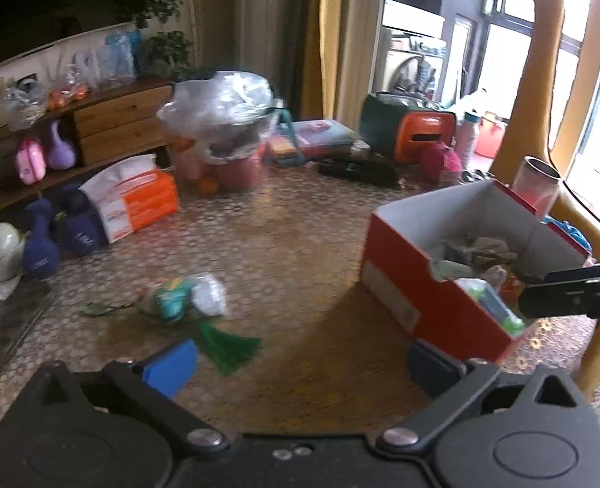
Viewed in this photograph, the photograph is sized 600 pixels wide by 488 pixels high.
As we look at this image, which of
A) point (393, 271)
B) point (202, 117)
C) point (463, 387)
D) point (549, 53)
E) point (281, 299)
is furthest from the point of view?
point (549, 53)

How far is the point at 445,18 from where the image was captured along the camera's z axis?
1.773 metres

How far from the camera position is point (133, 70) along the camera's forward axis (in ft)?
4.462

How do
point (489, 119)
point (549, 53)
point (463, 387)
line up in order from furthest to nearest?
point (489, 119) → point (549, 53) → point (463, 387)

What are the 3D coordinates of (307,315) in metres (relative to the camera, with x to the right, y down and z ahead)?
(0.008, 0.083, 0.378)

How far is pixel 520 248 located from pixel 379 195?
0.894ft

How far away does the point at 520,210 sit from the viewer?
43.7 centimetres

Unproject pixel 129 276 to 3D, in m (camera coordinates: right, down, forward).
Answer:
(-0.232, 0.041, 0.408)

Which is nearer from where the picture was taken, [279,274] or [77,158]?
[279,274]

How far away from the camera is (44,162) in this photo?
4.075 feet

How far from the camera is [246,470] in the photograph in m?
0.048

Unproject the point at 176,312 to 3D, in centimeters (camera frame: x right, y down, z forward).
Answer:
(-12.8, 7.0, 32.3)

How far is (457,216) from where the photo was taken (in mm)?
469

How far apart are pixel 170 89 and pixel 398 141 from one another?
1272 mm

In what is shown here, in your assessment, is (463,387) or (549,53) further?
(549,53)

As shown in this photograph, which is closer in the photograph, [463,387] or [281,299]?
[463,387]

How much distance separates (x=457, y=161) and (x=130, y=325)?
0.658 meters

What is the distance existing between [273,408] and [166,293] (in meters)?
0.163

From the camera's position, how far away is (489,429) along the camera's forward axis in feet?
0.172

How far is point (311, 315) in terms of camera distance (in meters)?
0.378

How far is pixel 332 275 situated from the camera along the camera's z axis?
0.431 meters

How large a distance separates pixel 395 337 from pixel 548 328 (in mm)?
251

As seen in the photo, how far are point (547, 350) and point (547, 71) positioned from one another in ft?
2.839
